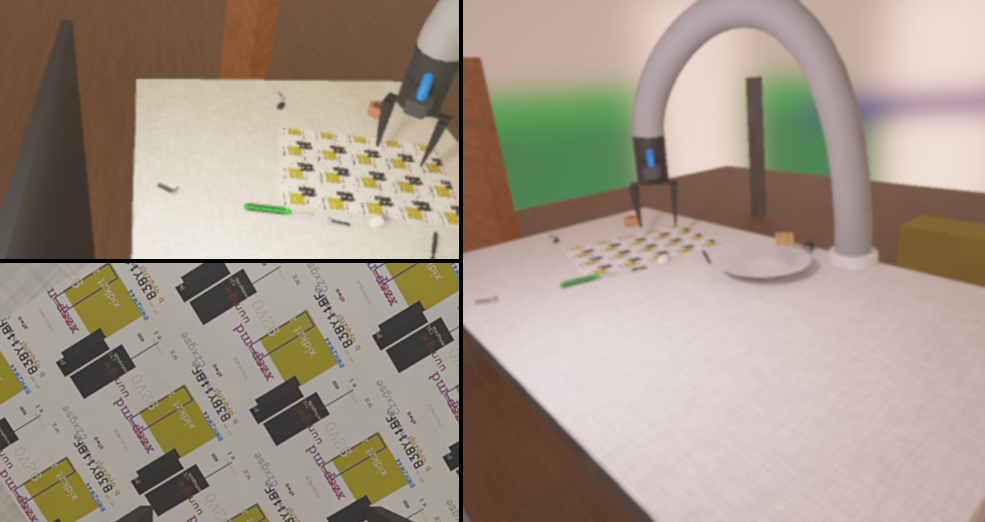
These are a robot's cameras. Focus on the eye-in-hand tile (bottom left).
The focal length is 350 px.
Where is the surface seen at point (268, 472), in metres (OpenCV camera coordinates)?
(0.017, 0.035, 0.155)

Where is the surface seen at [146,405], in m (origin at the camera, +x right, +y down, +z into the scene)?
(-0.037, 0.005, 0.153)

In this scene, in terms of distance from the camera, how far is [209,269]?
0.149 metres

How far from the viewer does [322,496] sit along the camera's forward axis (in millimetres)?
156

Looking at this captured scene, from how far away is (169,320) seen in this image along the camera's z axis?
0.150 meters

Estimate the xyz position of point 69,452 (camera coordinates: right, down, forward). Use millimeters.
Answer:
(-71, 27, 155)

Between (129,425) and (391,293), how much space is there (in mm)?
127

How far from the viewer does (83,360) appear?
152 millimetres

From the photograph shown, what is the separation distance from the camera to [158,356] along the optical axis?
151mm

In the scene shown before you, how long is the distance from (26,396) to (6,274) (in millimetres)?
53

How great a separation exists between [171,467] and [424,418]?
113mm

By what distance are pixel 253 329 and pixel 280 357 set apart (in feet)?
0.056

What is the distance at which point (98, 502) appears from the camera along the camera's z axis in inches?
6.15

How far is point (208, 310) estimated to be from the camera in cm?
15.0

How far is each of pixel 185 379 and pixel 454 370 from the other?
117mm

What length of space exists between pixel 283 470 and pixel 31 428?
4.47 inches

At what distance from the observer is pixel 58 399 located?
153 mm

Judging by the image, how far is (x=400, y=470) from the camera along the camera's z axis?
0.507ft
